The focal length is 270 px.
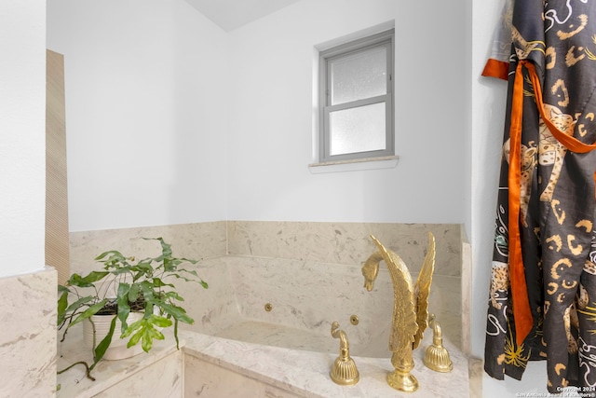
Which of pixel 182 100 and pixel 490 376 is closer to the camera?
pixel 490 376

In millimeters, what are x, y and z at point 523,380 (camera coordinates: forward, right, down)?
(770, 648, 521)

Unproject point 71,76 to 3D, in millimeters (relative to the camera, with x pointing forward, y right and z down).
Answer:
(1321, -1117, -601)

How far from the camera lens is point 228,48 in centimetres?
219

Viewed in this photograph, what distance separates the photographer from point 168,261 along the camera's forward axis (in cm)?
82

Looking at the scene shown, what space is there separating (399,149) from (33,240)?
160cm

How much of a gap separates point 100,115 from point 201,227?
2.97 ft

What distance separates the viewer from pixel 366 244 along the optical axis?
1.65m

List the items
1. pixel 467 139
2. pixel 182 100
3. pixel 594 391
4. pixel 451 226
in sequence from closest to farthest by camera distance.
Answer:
1. pixel 594 391
2. pixel 467 139
3. pixel 451 226
4. pixel 182 100

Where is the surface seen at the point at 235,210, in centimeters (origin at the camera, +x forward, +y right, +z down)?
(213, -50, 9)

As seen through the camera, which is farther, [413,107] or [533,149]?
[413,107]

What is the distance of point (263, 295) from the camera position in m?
1.83

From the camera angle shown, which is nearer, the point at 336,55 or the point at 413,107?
the point at 413,107

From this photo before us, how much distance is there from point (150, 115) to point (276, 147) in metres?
0.83

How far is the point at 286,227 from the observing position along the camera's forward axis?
1.90 metres

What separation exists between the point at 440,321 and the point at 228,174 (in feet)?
5.66

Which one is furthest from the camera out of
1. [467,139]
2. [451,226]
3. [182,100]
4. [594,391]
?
[182,100]

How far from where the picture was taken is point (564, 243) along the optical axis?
0.66 meters

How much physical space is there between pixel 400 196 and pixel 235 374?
1.26 meters

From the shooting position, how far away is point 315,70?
6.16 ft

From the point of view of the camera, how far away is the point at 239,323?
1812 millimetres

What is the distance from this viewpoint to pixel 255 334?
1673mm

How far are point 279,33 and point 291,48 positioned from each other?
0.55ft
